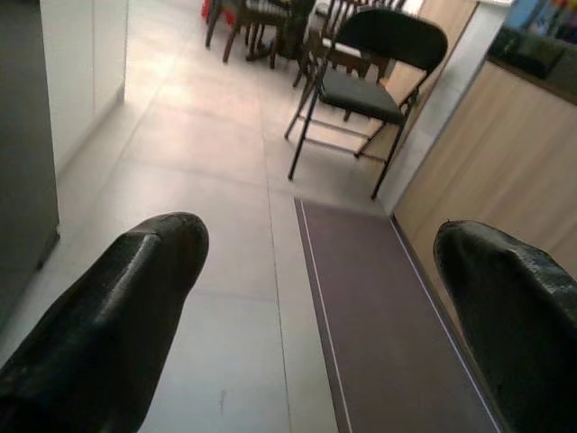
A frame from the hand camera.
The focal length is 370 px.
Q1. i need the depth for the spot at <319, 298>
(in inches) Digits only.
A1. 44.9

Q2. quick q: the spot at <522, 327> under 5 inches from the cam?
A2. yes

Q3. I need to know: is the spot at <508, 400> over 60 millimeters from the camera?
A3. yes

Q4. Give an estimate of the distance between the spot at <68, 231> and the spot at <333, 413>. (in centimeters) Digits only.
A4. 87.6

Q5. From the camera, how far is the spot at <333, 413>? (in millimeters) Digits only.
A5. 872

